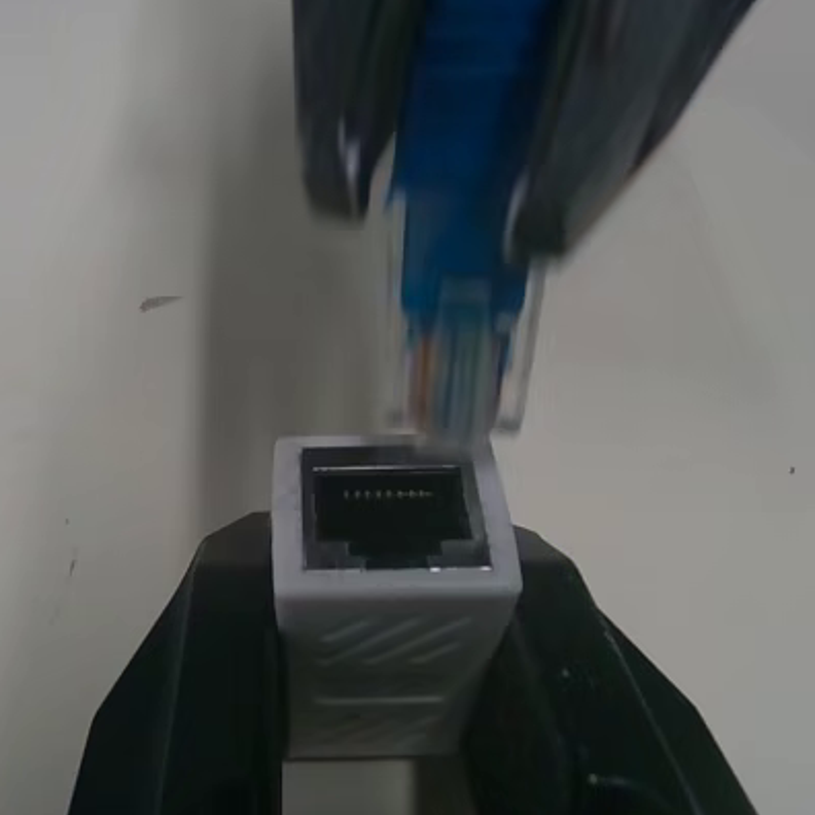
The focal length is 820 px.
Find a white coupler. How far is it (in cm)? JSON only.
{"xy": [394, 585], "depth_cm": 6.7}
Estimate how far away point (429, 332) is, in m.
0.069
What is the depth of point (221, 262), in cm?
13.9
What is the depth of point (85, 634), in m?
0.101
